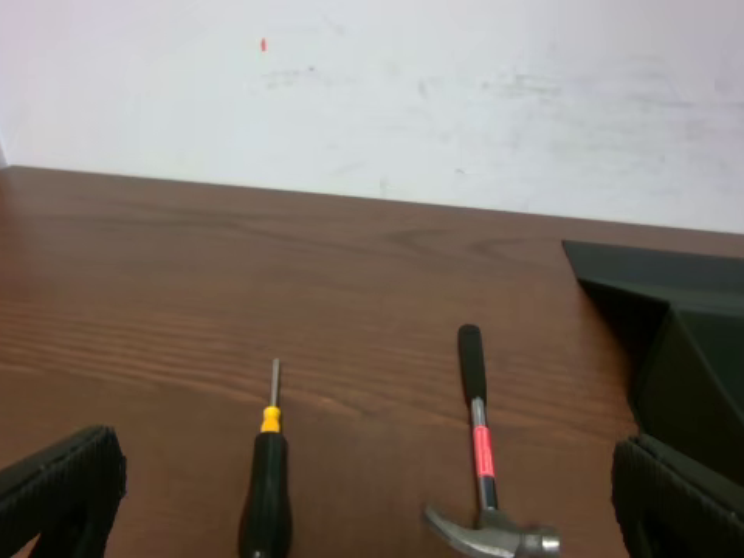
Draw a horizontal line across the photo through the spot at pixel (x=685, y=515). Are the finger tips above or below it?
The finger tips appear above the spot at pixel (x=685, y=515) in the photo.
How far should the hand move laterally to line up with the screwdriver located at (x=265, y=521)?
From here, 5.0 cm left.
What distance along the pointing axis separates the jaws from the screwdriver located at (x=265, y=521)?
The screwdriver located at (x=265, y=521): 9.5 cm.
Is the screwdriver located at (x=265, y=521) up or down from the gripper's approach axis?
Move down.
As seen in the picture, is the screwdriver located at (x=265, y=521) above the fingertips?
No.
